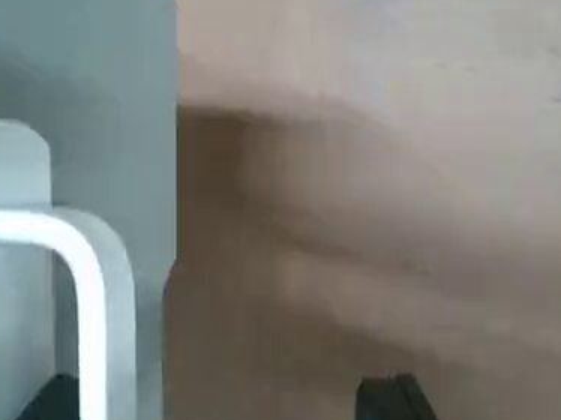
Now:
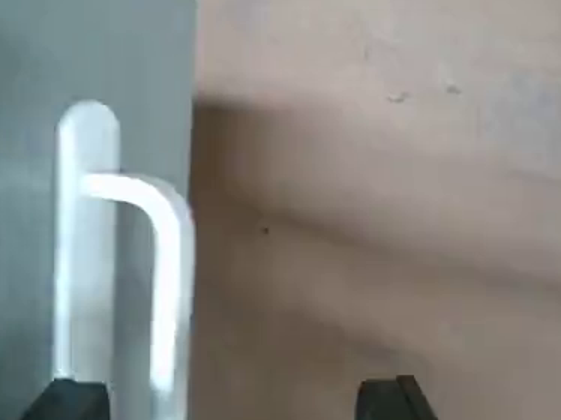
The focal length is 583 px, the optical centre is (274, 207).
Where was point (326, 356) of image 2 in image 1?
[477, 408]
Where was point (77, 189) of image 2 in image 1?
moved
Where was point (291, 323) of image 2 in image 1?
[432, 369]
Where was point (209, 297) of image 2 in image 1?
[331, 340]
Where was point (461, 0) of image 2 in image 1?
out of view
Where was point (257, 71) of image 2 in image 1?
[381, 75]
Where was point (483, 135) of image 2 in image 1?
out of view
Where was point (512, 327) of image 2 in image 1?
out of view
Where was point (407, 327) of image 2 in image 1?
out of view
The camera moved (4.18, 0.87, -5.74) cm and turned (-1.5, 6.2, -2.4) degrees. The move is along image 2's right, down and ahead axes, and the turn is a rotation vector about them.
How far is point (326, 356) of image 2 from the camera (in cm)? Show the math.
Match in image 1: (477, 408)
Lens distortion: small
Without the rotation = (477, 408) rotated by (1.5, -6.2, 2.4) degrees = (399, 392)
Shift in x = 399 - 326 = 73 px
Pixels from centre = 399 - 274 = 125 px
Depth = (focal length × move right - pixels from centre × move ahead) / shift = (583 × 4.18 - 125 × (-5.74)) / 73 = (2436.94 - (-717.5)) / 73 = 3154.44 / 73 = 43.2 cm
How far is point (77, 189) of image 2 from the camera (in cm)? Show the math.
Match in image 1: it moved, so can't triangulate
Estimated depth ≈ 16.2 cm
